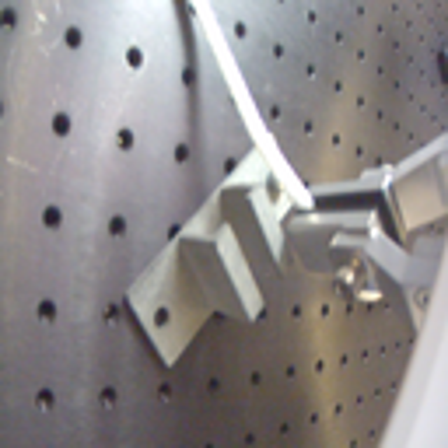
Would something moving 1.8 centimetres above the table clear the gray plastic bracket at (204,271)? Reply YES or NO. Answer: NO.
